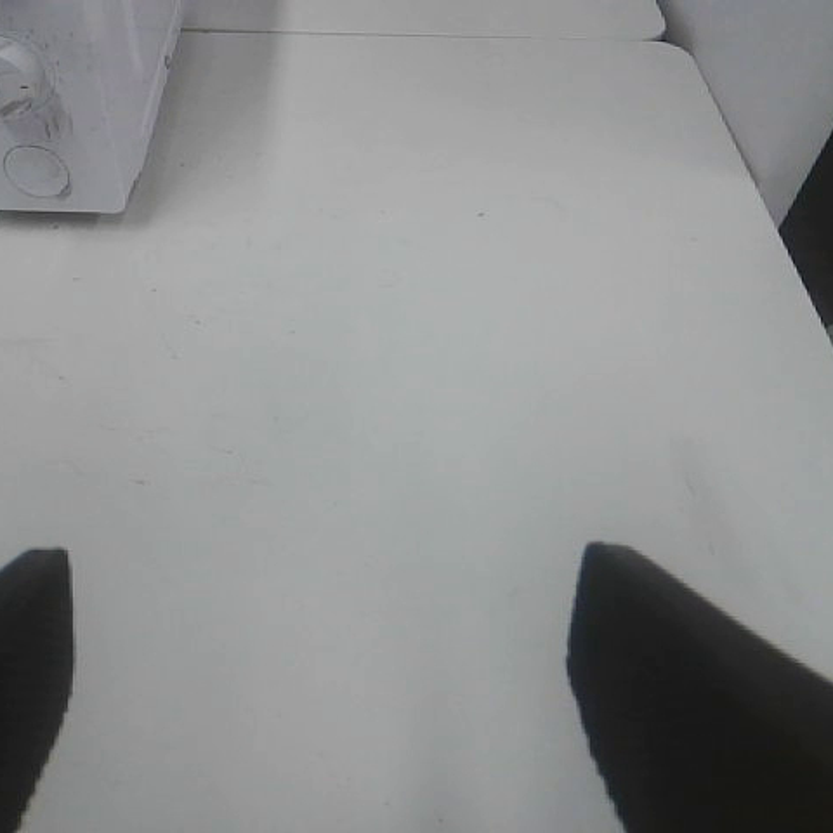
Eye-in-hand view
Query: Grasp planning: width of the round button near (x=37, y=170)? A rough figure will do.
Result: Around 4 centimetres, I'd say.
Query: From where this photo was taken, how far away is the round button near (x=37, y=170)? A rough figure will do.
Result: Close to 50 centimetres.
